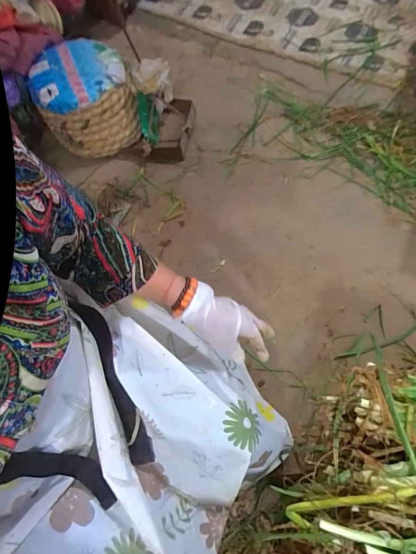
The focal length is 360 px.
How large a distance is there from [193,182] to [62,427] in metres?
0.958

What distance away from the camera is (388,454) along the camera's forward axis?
16.07 inches

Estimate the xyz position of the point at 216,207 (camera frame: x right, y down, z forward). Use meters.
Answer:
(0.028, -0.227, 1.169)

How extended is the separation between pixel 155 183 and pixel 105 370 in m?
0.897

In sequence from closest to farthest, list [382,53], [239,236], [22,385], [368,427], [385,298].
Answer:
[22,385], [368,427], [385,298], [239,236], [382,53]

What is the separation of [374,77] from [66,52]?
1.138 meters

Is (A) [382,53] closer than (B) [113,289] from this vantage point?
No

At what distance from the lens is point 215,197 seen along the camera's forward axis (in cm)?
118.5

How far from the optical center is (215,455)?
45.7cm

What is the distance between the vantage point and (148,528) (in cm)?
43.4

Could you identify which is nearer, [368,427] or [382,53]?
[368,427]

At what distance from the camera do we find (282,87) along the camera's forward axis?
1.487 meters

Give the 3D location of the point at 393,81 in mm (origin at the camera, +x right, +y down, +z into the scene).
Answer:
(715, -755, 1390)

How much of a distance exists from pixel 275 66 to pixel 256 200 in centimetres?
73.5

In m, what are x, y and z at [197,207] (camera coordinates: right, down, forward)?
(-0.033, -0.228, 1.176)

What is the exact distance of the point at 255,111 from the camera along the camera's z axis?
143.9 cm

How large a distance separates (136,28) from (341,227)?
1326mm

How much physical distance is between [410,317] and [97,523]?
2.845 ft

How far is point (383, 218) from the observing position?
3.655 ft

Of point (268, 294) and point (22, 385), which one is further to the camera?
point (268, 294)

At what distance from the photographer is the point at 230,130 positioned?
131.4 centimetres

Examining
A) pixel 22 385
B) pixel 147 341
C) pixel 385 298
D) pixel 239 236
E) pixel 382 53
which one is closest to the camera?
pixel 22 385

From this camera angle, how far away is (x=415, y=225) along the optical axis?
3.604 feet
